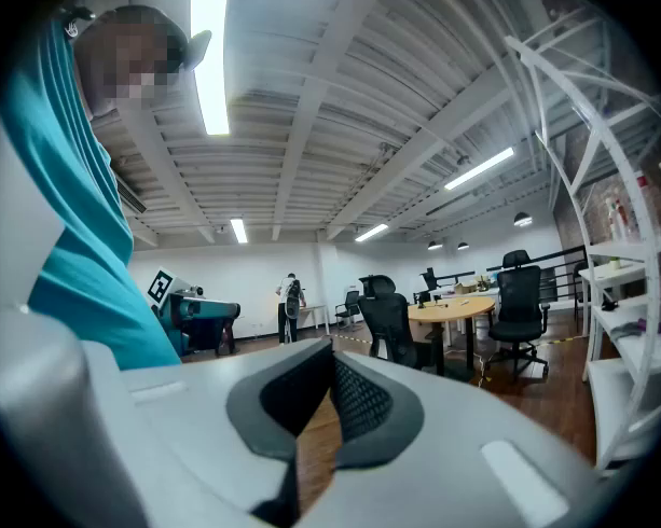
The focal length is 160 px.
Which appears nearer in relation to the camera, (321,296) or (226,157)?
(226,157)

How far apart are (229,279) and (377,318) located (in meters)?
3.98

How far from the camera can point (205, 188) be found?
93.05 inches

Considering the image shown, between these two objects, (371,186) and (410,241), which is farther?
(410,241)

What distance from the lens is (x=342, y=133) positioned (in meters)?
1.92

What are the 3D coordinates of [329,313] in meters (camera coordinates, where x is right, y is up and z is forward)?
(-0.031, -1.319, 4.251)

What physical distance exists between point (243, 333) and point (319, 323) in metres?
1.97

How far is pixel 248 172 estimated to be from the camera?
235.0 centimetres

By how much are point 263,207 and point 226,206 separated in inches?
31.26

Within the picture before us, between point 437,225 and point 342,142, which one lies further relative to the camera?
point 437,225

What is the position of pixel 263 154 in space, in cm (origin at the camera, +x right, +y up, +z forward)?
(-102.4, 165.8, 207.8)

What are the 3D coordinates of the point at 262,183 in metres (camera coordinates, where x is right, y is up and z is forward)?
(-1.256, 1.472, 2.670)

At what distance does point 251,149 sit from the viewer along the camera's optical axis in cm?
193.7

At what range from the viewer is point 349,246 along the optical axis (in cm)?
490.8

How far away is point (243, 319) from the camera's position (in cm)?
367.2

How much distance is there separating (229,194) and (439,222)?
19.384 feet

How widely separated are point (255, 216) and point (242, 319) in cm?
255.5

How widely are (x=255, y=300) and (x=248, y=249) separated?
1.38 m

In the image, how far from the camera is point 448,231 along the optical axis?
16.390 ft

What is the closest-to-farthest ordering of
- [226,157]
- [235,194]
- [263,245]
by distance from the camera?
[226,157]
[235,194]
[263,245]

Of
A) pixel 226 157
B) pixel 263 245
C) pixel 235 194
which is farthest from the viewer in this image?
pixel 263 245

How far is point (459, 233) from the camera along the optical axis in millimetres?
4653

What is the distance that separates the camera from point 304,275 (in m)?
4.48
